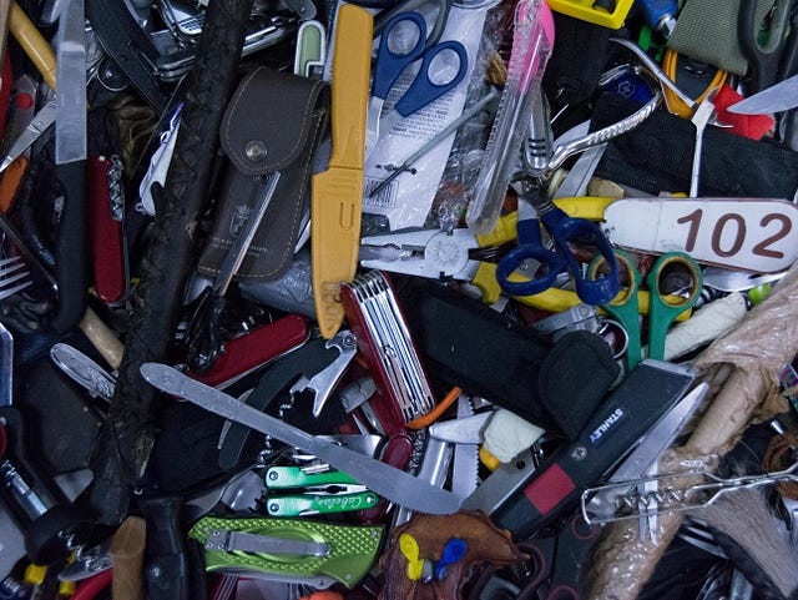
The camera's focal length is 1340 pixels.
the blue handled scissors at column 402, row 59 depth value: 31 inches.
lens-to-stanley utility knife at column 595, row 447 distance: 30 inches.
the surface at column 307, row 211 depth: 30 inches.
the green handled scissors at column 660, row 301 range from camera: 31 inches.
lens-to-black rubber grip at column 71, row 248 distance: 31 inches.
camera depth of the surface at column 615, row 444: 30 inches.
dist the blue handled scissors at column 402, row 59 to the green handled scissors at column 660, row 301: 8 inches.
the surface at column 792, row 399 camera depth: 31 inches.
